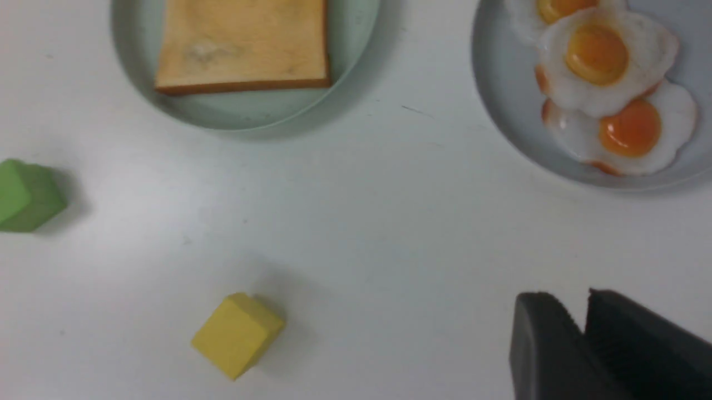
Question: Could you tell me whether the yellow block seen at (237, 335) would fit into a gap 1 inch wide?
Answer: No.

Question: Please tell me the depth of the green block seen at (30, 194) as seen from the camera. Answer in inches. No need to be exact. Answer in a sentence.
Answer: The green block seen at (30, 194) appears at a camera distance of 13 inches.

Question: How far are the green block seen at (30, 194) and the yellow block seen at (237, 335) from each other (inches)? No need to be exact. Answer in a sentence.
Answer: The real-world distance between the green block seen at (30, 194) and the yellow block seen at (237, 335) is approximately 6 inches.

